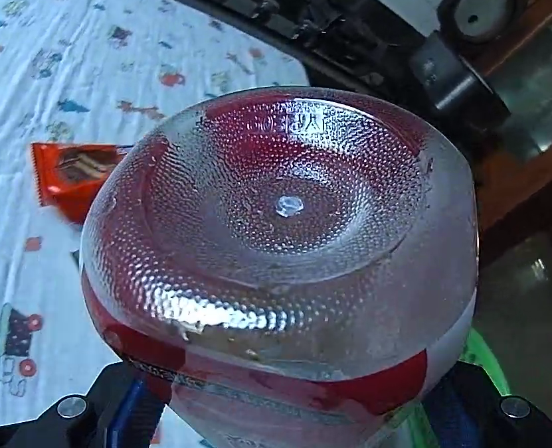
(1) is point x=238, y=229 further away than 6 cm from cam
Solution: yep
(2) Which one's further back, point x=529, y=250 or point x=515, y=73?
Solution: point x=529, y=250
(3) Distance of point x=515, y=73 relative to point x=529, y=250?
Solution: roughly 327.6 cm
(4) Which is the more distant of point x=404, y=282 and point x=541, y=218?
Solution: point x=541, y=218
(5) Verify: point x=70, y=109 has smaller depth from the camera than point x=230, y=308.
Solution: nope
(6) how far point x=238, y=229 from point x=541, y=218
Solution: roughly 137.6 cm
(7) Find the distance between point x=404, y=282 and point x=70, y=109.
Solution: roughly 36.0 cm
